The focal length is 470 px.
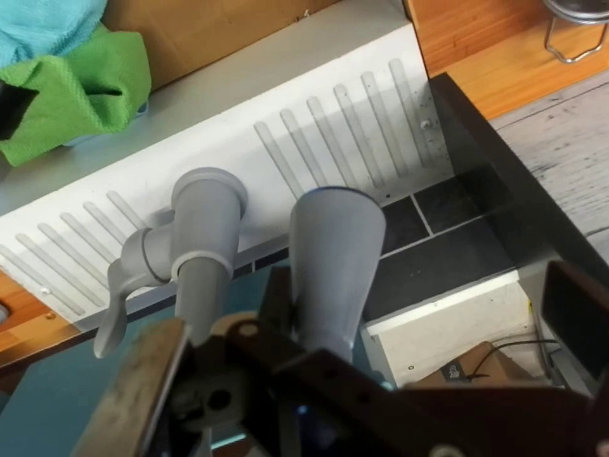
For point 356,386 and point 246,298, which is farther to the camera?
point 246,298

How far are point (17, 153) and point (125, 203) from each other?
73 millimetres

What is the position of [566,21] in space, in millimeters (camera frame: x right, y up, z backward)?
(156, 124, -267)

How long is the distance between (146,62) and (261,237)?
14.4 centimetres

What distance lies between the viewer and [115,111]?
275 mm

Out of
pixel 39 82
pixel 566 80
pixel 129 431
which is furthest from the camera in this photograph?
pixel 566 80

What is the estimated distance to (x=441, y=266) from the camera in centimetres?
28.4

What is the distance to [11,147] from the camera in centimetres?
31.1

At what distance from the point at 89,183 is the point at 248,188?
0.102m

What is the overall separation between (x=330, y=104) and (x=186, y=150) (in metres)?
0.098

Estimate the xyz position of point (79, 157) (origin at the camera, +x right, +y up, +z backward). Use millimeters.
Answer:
(-158, 50, -342)

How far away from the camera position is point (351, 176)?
32.8 cm

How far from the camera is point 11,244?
0.340 meters

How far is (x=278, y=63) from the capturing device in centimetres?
31.4

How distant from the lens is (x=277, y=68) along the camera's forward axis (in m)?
0.309

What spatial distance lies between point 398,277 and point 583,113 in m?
0.162

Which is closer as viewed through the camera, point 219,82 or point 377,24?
point 377,24

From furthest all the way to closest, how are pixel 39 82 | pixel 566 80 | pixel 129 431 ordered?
1. pixel 566 80
2. pixel 39 82
3. pixel 129 431

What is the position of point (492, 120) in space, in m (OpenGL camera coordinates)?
(0.128, 0.073, -0.308)

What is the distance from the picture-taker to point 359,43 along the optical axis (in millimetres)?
281

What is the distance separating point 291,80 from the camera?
285 mm

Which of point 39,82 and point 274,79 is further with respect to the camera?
point 274,79

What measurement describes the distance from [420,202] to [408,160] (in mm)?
32
